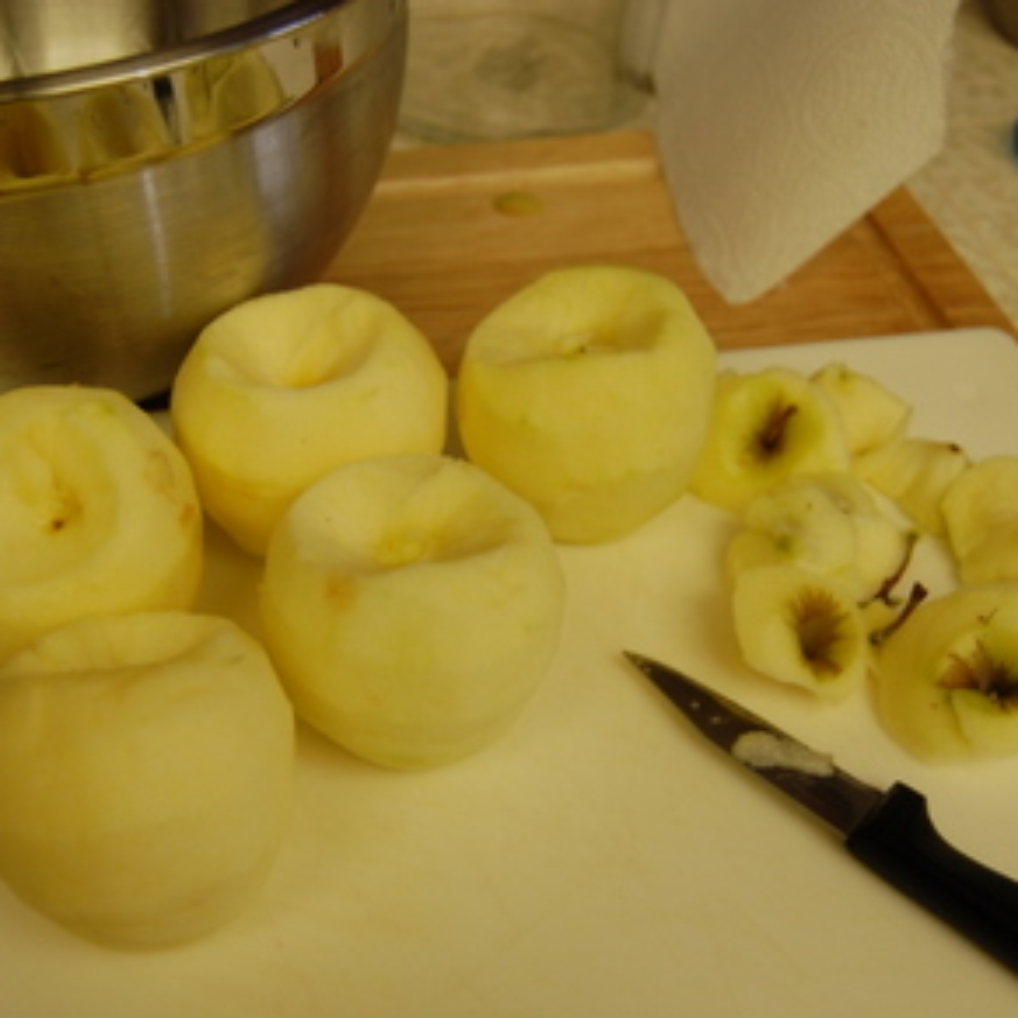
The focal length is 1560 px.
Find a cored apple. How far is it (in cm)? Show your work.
Location: (131, 774)
Endpoints: (57, 921), (215, 617)
Apparent size = √((215 − 57)² + (921 − 617)²) = 343 px
Real size ≈ 6.9 cm
Distance from the camera = focal length × real size / apparent size = 1560 × 6.9 / 343 = 31.4 cm
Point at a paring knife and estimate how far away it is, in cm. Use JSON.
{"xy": [1012, 918], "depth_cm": 34.8}
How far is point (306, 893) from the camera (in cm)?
35.7
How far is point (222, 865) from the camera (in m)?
0.32
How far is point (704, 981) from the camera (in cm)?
35.1
